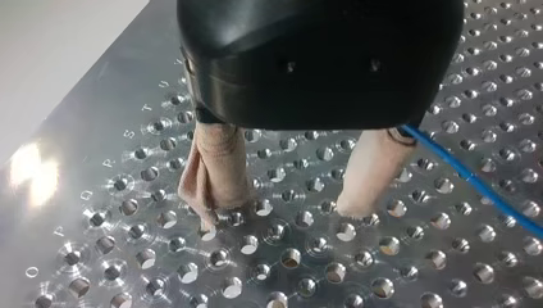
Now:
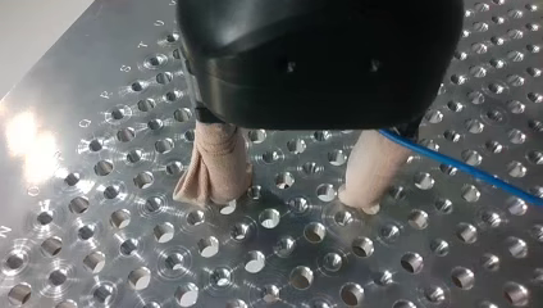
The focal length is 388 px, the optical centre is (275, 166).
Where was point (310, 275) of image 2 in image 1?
out of view
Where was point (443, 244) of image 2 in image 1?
out of view
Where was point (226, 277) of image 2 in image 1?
out of view
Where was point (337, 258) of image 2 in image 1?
out of view
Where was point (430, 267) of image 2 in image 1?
out of view
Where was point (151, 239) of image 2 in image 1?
out of view
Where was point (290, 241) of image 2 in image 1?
out of view
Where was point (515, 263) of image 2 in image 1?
out of view
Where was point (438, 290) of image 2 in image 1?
out of view
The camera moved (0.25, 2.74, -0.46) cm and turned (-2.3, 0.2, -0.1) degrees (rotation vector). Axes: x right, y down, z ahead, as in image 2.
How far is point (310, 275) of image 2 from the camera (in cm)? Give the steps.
In image 1: out of view, so can't triangulate
Estimated depth ≈ 15.5 cm
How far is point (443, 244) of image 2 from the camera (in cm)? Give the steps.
In image 1: out of view, so can't triangulate
Estimated depth ≈ 16.2 cm
